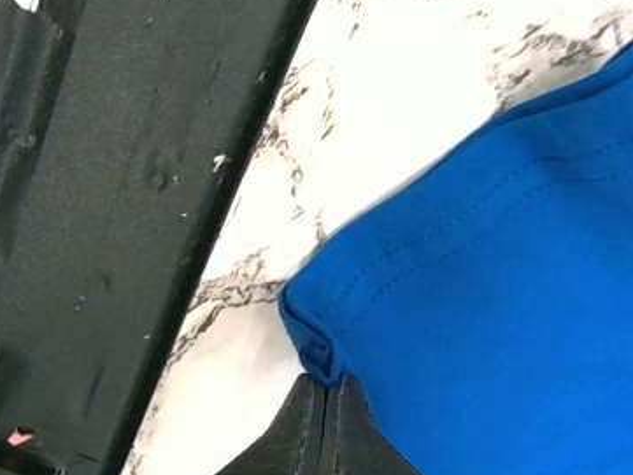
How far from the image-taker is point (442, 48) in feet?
0.501

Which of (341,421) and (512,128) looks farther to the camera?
(512,128)

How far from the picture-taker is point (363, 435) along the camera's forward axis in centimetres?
10.5

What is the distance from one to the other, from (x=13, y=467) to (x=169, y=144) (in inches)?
3.79

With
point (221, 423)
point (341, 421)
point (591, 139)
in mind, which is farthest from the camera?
point (221, 423)

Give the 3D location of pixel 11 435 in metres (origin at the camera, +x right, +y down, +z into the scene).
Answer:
(-0.081, 0.053, 0.183)

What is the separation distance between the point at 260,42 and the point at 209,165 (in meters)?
0.030

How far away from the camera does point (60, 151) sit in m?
0.162

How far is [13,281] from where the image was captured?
6.73 inches

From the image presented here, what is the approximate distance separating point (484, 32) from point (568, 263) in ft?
0.186

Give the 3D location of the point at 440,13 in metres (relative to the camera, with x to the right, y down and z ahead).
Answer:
(0.027, -0.048, 0.151)

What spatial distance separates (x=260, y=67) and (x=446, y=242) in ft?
0.190

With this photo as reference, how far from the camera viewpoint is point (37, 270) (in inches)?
6.70

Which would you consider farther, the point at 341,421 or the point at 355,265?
the point at 355,265

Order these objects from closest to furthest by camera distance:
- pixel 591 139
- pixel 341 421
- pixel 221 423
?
1. pixel 341 421
2. pixel 591 139
3. pixel 221 423

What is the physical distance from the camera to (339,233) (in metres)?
0.164

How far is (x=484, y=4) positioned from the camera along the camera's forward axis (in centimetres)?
15.0

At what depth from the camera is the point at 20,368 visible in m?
0.178

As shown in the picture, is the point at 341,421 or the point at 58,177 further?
the point at 58,177

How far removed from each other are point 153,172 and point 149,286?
0.028 m

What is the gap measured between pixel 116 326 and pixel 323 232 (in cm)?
5.8

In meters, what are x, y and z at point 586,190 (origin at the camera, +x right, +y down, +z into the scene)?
(0.062, -0.011, 0.156)

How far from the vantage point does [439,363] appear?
17.0 cm
